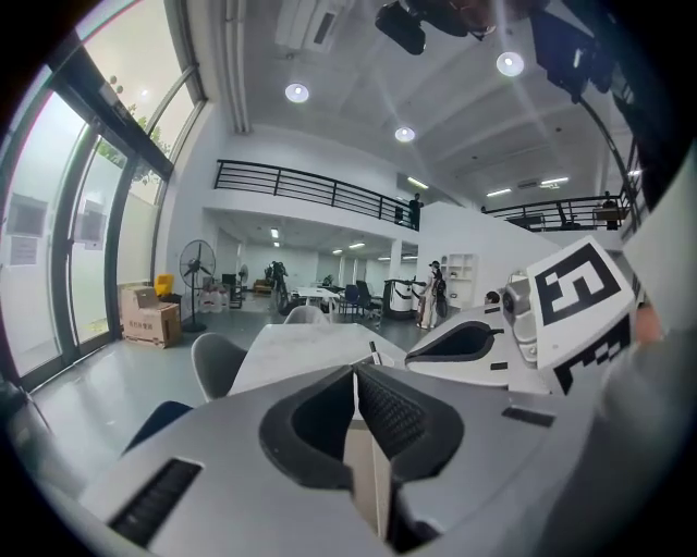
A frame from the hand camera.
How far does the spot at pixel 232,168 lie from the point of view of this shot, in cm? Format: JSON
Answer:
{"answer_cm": 292}
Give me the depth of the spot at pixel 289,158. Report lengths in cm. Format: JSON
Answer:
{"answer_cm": 338}
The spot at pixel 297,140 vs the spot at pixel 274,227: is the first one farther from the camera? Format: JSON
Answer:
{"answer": false}
